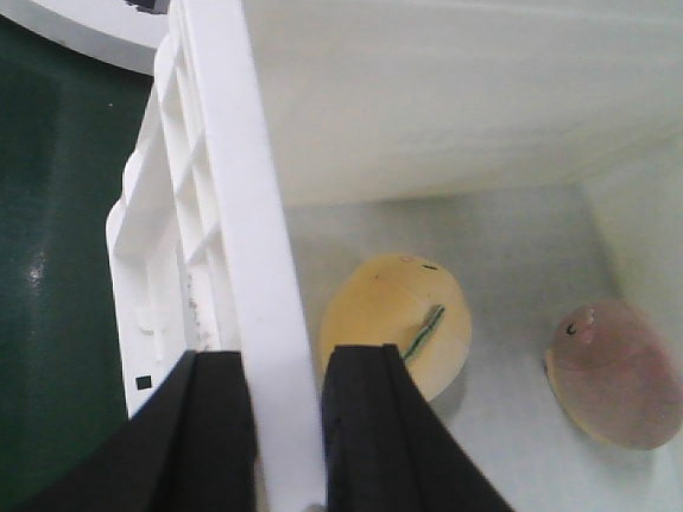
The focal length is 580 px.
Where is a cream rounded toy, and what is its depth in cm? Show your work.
Position in the image: (404, 301)
Edge pixels: (330, 303), (470, 342)
Apparent span = sqrt((470 - 330)^2 + (342 - 303)^2) = 145 px
Actual span ≈ 8.1 cm
Distance from the camera = focal length * actual span / apparent span = 580 * 8.1 / 145 = 32.4 cm
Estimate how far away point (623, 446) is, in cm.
37.0
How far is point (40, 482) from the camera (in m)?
0.313
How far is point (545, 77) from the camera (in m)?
0.265
